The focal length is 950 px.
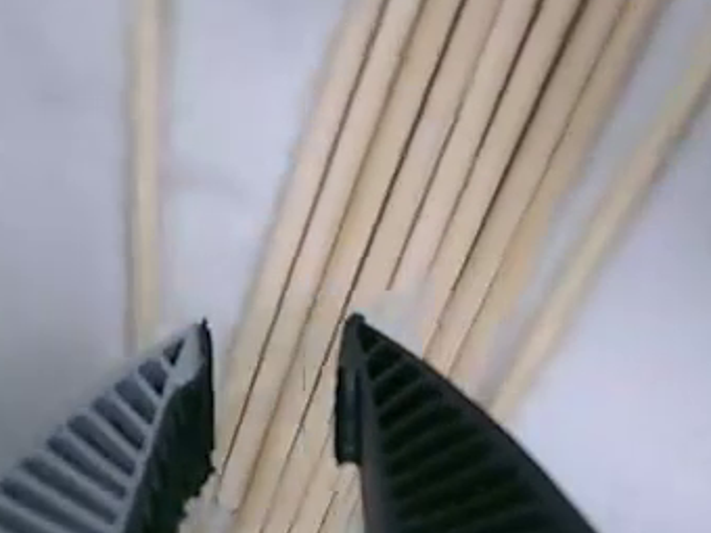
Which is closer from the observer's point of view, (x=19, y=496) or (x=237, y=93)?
(x=19, y=496)

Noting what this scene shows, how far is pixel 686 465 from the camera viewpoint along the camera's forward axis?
194 millimetres

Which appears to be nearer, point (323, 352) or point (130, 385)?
point (130, 385)

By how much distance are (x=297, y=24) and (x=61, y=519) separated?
0.100m

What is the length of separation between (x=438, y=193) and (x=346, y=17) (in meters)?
0.036

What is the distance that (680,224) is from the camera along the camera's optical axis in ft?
0.582

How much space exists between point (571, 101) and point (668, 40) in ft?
0.060

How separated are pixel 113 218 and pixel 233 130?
0.029m

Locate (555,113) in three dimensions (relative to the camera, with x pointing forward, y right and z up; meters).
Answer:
(0.170, 0.035, 0.027)

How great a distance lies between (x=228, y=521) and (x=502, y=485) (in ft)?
0.369

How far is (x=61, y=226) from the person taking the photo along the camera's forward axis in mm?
179

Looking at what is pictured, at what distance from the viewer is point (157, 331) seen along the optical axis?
0.186 m

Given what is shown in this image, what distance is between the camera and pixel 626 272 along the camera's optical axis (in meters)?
0.181

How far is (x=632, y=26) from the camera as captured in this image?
0.165 metres

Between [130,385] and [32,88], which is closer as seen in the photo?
[130,385]

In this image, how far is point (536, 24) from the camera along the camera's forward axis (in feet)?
0.537

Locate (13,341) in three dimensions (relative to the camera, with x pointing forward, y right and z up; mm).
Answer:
(188, -69, -15)

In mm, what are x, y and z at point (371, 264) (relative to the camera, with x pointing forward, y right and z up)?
(180, 3, 0)

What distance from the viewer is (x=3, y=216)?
17.9 cm

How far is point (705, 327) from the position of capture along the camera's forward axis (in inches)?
7.26
